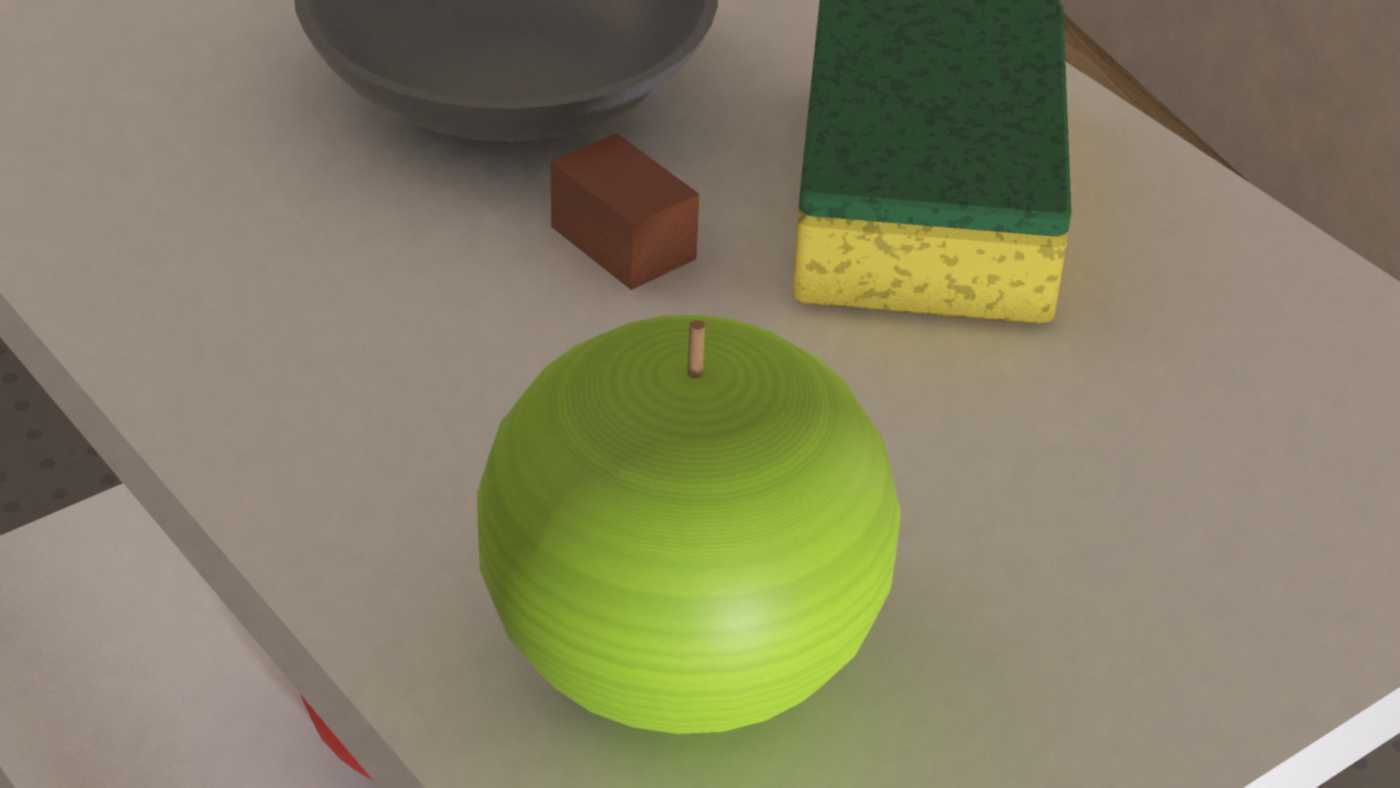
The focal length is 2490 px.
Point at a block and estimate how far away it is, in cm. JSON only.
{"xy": [624, 210], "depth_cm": 52.1}
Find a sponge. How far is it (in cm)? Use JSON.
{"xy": [936, 159], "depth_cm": 51.8}
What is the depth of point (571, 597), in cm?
39.8
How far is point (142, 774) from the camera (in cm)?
70.3
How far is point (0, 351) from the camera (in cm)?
153.5
